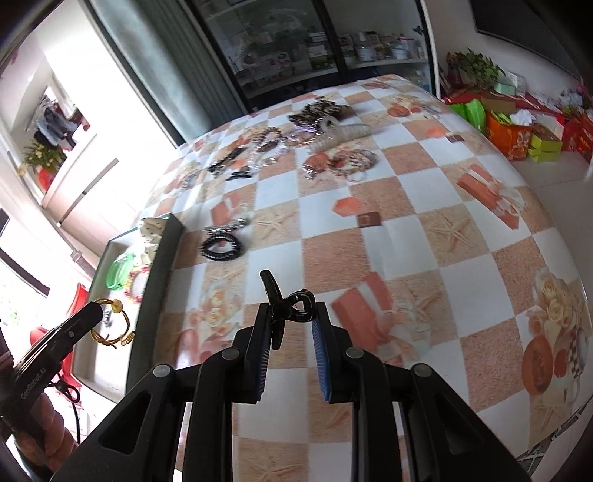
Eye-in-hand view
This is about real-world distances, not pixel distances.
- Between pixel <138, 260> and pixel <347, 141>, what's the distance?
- 37.3 cm or so.
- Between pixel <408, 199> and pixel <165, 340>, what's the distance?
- 33.1 cm or so.
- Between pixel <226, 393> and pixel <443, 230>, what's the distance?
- 22.5 cm or so.
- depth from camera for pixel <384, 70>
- About 70.9 cm.
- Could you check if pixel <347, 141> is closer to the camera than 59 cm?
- yes
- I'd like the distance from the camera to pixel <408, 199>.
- 22.4 cm or so.
